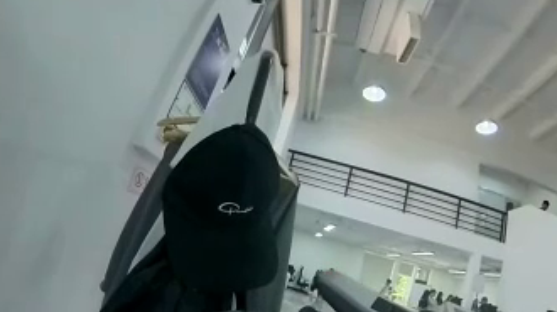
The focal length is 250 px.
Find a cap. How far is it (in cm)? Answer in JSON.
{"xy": [220, 193], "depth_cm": 33.2}
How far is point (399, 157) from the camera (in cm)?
628.9
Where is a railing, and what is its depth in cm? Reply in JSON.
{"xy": [326, 174], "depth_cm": 647.6}
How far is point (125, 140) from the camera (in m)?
0.921
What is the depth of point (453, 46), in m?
4.356
